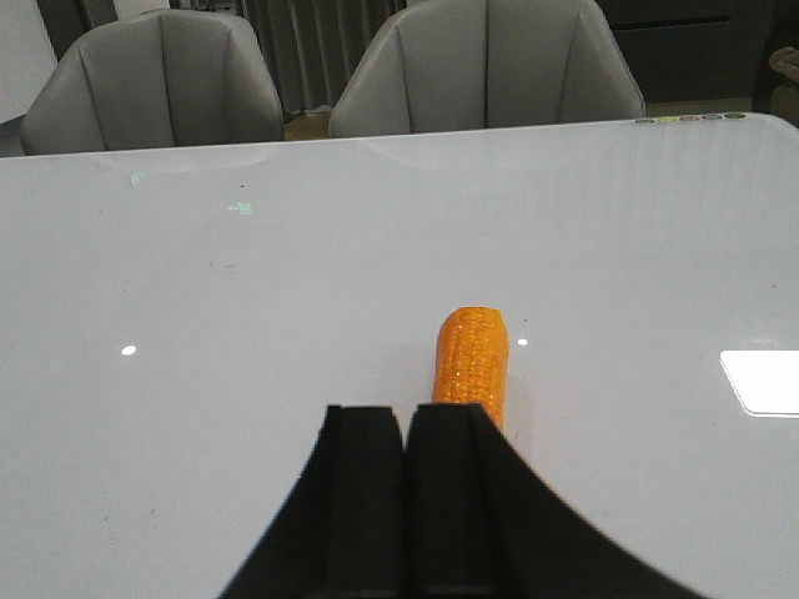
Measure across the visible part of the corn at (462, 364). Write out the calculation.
True span ≈ 3.9 cm
Edge pixels: (437, 363), (505, 368)
Apparent span = √((505 − 437)² + (368 − 363)²) = 68 px
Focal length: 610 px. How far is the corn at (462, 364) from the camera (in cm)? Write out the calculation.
Depth = focal length × true span ÷ apparent span = 610 × 3.9 ÷ 68 = 35.0 cm
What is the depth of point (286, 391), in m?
0.399
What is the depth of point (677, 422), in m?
0.345
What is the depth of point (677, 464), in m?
0.319
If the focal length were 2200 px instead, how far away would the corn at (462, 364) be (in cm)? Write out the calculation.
Depth = focal length × true span ÷ apparent span = 2200 × 3.9 ÷ 68 = 126.2 cm
